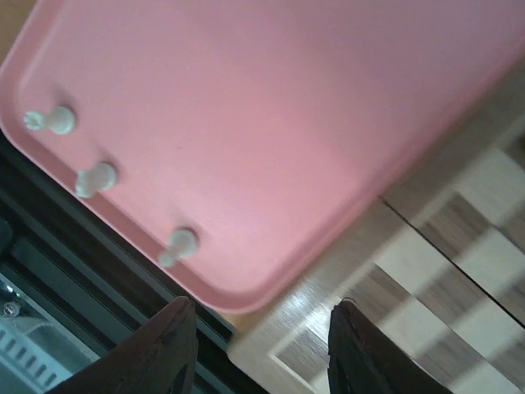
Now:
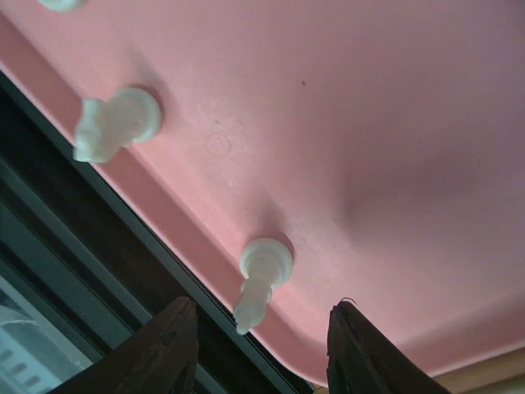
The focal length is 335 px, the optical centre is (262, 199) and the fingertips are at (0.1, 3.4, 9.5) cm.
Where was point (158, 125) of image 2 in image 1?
[116, 179]
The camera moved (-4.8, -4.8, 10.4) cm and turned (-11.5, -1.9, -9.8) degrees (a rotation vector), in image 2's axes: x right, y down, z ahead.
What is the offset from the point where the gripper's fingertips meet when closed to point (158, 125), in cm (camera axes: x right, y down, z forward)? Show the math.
In image 1: (116, 179)
Lens distortion: small
With the camera's turn undone = (116, 179) rotated by (11.5, 1.9, 9.8) degrees = (135, 86)
Disparity in y = 86 - 125 = -39 px
Pixels from centre = 86 - 199 = -113 px
Depth = (focal length × move down - pixels from centre × move ahead) / disparity = (335 × (-4.8) - (-113) × 10.4) / (-39) = (-1608 - (-1175.2)) / (-39) = -432.8 / (-39) = 11.1 cm
Right of the camera = (x - centre x) × depth / focal length = (158 - 262) × 11.1 / 335 = -3.4 cm
Down from the camera = (y - centre y) × depth / focal length = (125 - 199) × 11.1 / 335 = -2.5 cm
From the fingertips = (right, down, depth) - fingertips = (-3.4, -2.5, 11.1) - (0.1, 3.4, 9.5) = (-3.5, -5.9, 1.6) cm
Would closing now pinch that exact spot? no
